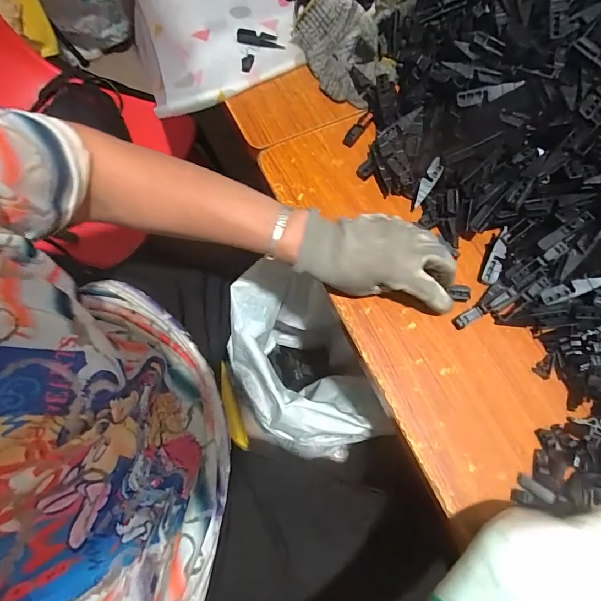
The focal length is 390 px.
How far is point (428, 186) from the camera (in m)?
0.45
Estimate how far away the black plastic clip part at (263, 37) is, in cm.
53.5
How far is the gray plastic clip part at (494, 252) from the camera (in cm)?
43.6
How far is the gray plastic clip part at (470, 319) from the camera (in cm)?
41.2
